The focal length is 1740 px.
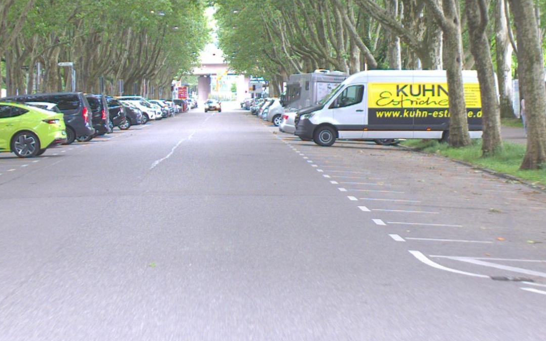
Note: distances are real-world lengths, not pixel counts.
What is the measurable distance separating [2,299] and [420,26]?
56378 mm

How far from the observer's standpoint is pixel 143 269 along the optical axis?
16.1m

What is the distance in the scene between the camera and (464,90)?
54.4m

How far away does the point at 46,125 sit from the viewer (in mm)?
48285

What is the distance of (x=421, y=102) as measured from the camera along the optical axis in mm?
58257

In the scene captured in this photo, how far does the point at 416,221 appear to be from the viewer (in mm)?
23623

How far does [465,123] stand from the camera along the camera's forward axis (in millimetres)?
54393

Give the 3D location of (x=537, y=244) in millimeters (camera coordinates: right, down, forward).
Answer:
(3132, 872, 20653)

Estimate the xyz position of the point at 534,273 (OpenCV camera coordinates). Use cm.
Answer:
(252, 99, 1684)

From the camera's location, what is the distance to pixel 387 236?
824 inches

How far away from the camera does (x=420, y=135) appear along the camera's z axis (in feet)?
191

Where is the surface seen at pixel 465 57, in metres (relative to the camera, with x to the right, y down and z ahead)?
(6.03, -3.51, 54.33)

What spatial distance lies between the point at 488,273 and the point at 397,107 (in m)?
41.8

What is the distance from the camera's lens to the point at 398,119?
58221mm
